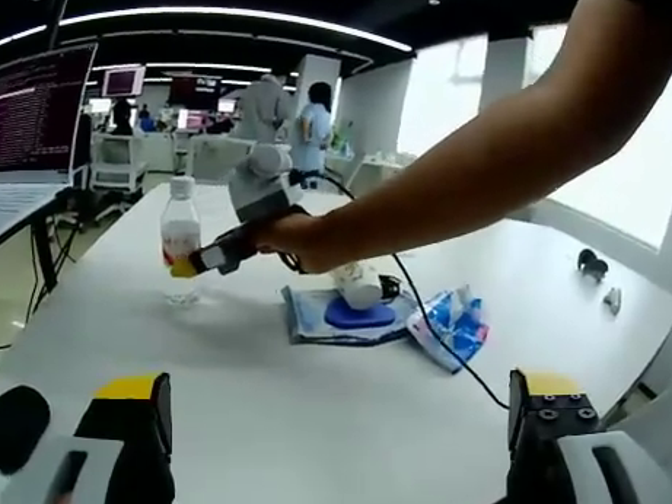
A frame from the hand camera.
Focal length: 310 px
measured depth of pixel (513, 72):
246.7 cm.
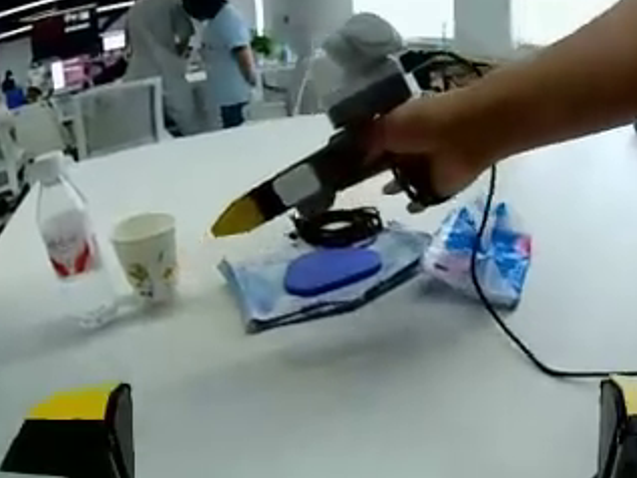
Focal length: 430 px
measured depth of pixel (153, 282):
41.0 cm.
